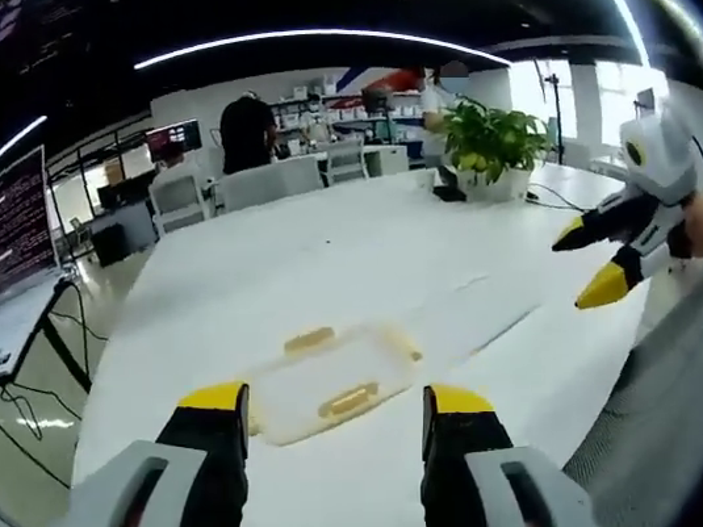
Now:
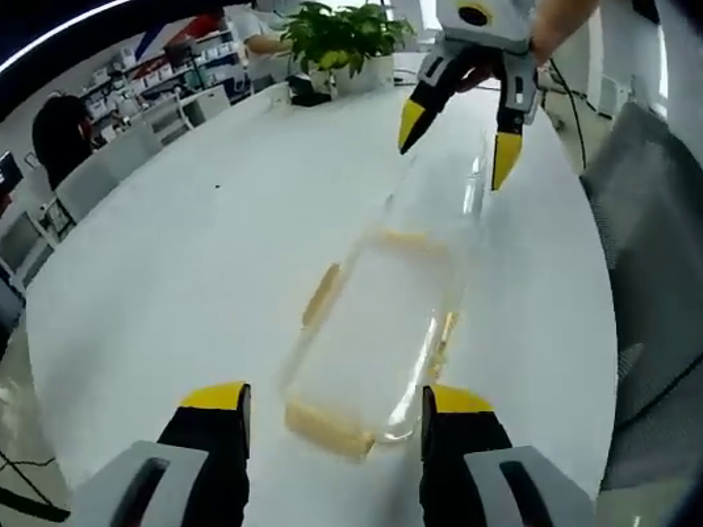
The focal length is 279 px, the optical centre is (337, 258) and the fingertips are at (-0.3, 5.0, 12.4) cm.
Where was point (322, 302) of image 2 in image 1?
[306, 346]
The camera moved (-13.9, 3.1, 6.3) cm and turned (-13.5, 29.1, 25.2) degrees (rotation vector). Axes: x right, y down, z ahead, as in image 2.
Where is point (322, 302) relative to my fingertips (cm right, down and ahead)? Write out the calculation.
Match in image 1: (306, 346)
Lens distortion: small
With the camera's turn undone = (306, 346) rotated by (13.5, -29.1, -25.2) degrees = (185, 326)
Parallax in x = 185 - 322 = -137 px
Pixels from centre = 185 - 337 = -152 px
Depth = (focal length · move right - pixels from centre · move ahead) / parallax = (279 · (-13.9) - (-152) · 6.3) / (-137) = (-3878.1 - (-957.6)) / (-137) = -2920.5 / (-137) = 21.3 cm
Right of the camera = (x - centre x) · depth / focal length = (322 - 337) · 21.3 / 279 = -1.1 cm
Down from the camera = (y - centre y) · depth / focal length = (302 - 258) · 21.3 / 279 = 3.4 cm
From the fingertips = (right, down, depth) - fingertips = (-1.1, 3.4, 21.3) - (-0.3, 5.0, 12.4) = (-0.8, -1.6, 8.9) cm
Would closing now pinch that exact spot? no
